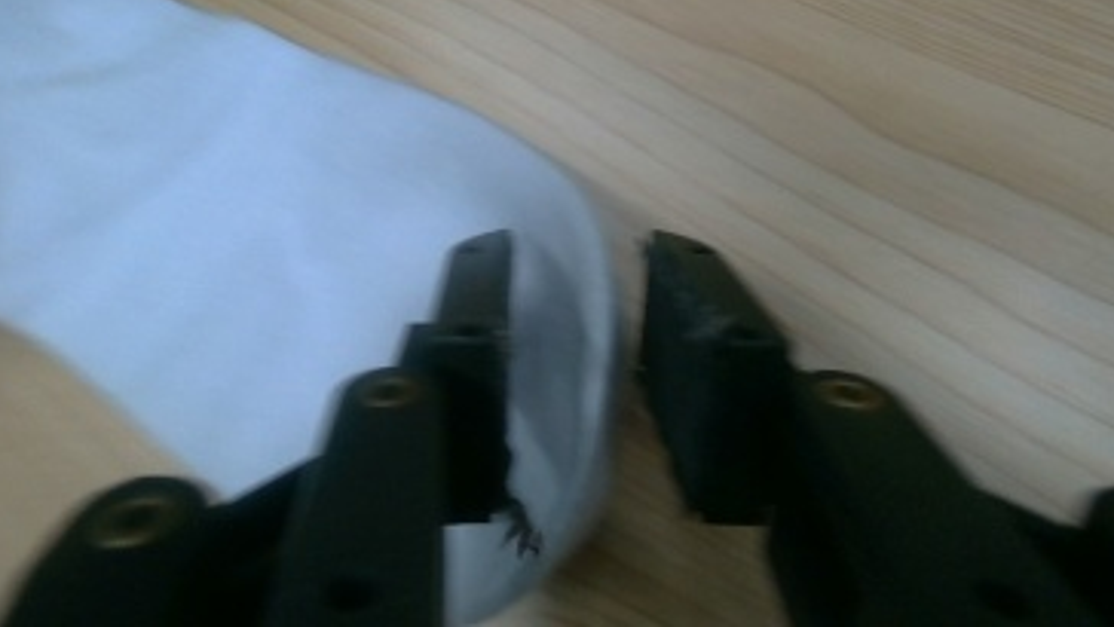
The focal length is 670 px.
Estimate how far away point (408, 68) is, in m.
0.15
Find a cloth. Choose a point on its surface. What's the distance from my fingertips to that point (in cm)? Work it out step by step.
Where the fingertips would meet: at (565, 310), depth ≈ 11.2 cm
Cloth: at (160, 188), depth ≈ 14.7 cm
Ahead = object depth − fingertip depth = 14.7 − 11.2 = 3.5 cm
Right of the fingertips ≈ -8.7 cm
Down from the fingertips ≈ -2.5 cm
Straight-line distance = √(ahead² + right² + down²) = √(3.5² + (-8.7)² + (-2.5)²) = 9.7 cm
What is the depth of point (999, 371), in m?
0.11
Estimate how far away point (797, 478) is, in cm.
6.6
